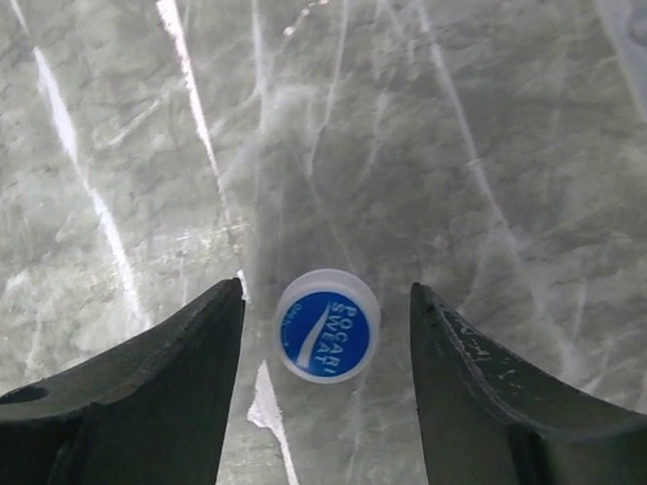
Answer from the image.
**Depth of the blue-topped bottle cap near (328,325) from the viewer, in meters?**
0.154 meters

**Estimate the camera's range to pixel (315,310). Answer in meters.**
0.154 meters

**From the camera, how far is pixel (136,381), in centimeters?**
8.3 centimeters

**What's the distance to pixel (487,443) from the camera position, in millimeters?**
67 millimeters

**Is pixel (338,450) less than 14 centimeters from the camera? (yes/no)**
no

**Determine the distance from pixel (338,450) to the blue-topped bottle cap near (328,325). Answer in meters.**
0.048 meters

